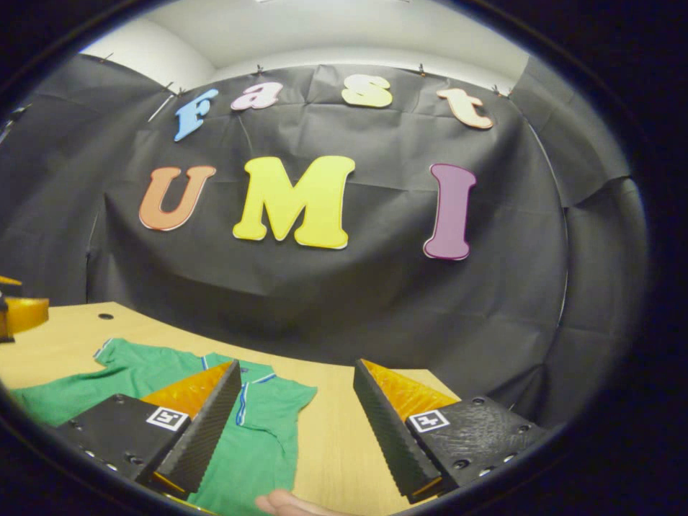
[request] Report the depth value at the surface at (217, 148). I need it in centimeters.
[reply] 68.2 cm or so.
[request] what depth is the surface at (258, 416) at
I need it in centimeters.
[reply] It's 27.4 cm away.
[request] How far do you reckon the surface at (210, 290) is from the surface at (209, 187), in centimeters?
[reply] Close to 39.7 cm.
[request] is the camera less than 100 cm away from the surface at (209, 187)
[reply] Yep
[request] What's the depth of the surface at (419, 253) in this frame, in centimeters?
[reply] Depth: 60.4 cm.
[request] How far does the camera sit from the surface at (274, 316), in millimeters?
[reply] About 612 mm from the camera.
